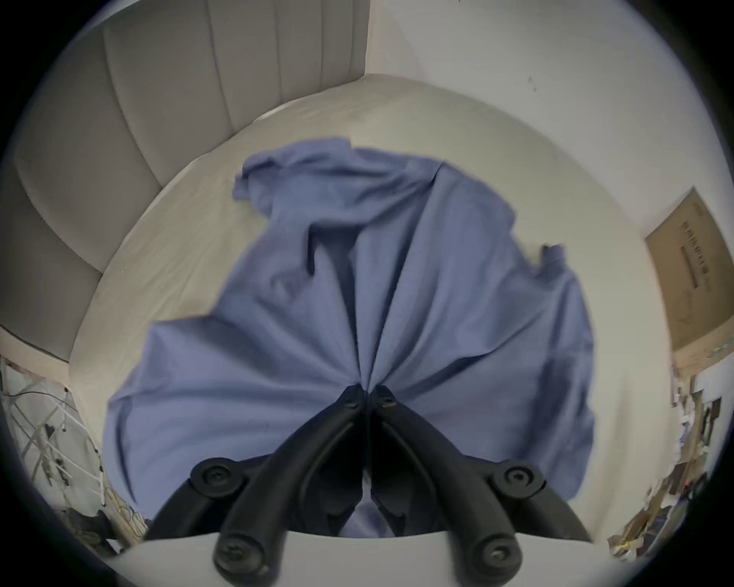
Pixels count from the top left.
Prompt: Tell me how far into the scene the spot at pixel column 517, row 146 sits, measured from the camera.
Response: 0.397 metres

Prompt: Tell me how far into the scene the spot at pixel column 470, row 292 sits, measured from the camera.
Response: 0.185 metres

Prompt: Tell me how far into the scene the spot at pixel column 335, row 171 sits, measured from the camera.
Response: 0.233 metres

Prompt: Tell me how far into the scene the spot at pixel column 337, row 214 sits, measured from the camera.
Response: 0.208 metres

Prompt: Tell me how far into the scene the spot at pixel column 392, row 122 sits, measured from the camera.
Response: 0.351 metres

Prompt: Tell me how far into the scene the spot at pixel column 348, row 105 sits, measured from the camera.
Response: 0.395 metres

